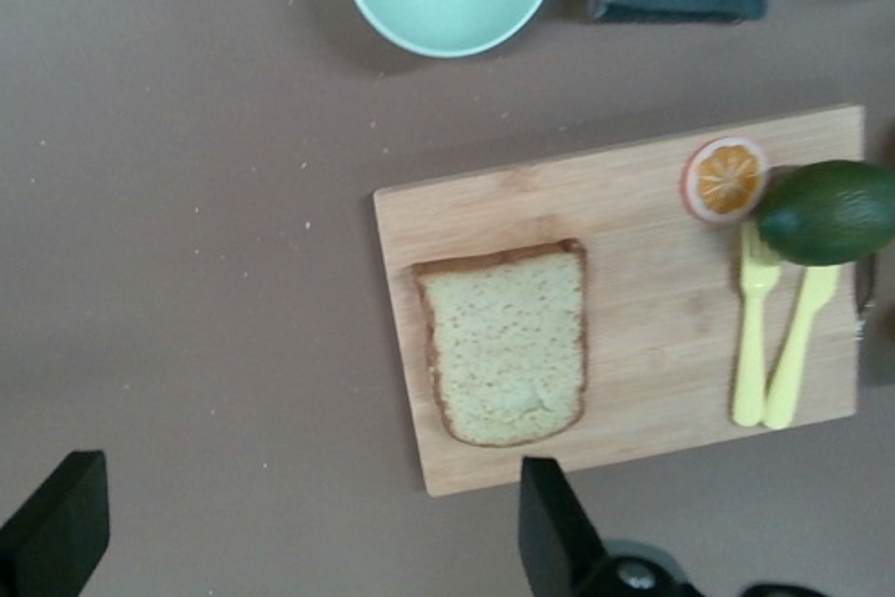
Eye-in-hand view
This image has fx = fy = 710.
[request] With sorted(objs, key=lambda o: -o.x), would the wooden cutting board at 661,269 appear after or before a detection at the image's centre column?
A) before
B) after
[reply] A
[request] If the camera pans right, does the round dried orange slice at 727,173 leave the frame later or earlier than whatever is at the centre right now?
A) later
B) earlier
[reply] A
